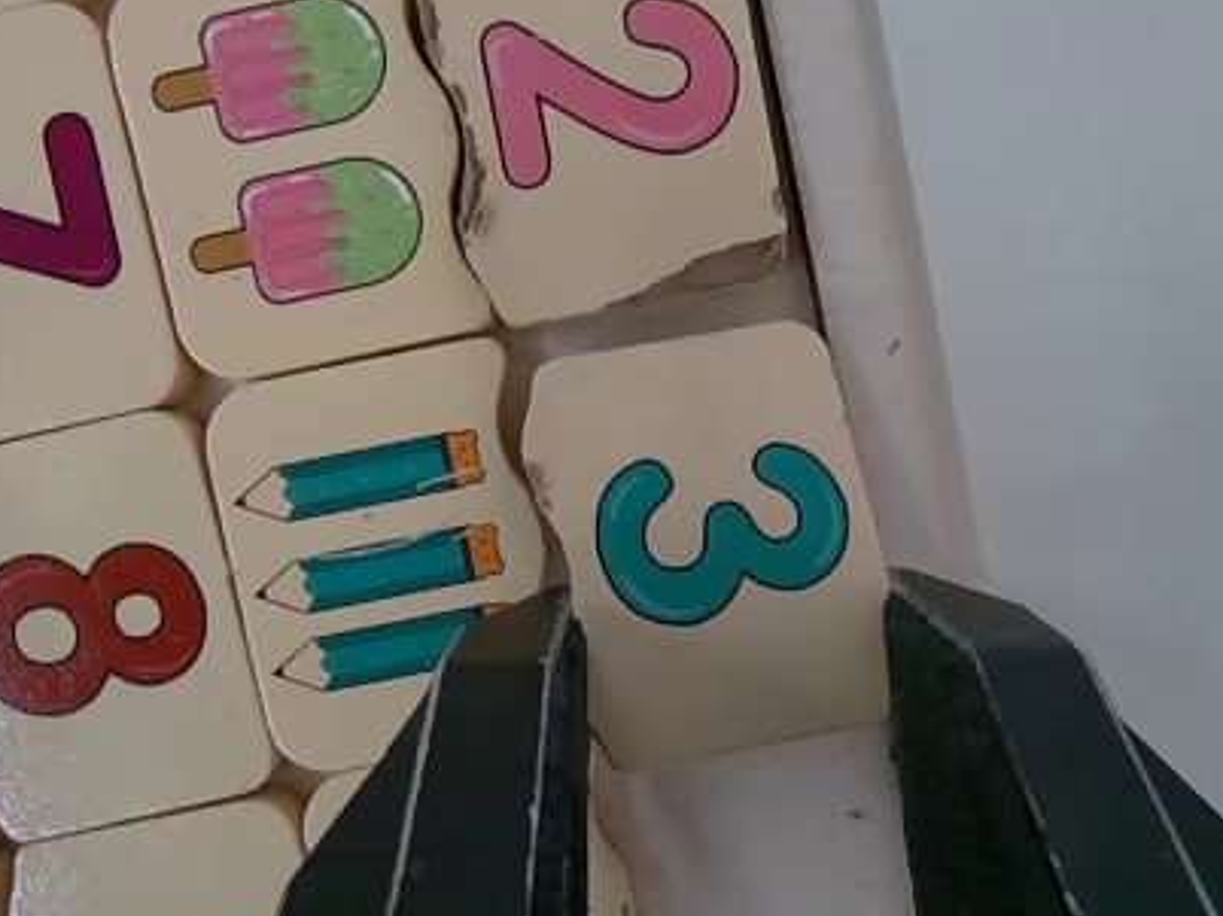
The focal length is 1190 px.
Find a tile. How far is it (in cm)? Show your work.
Pixel: (588, 19)
Edge pixels: (465, 124), (758, 67)
Span in the image = sqrt((758 - 465)^2 + (124 - 67)^2) = 298 px
Real span ≈ 2.6 cm
Depth = focal length * real span / span in the image = 1190 * 2.6 / 298 = 10.4 cm
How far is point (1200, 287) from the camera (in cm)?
10.9
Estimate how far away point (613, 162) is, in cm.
10.3
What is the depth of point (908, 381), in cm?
10.8
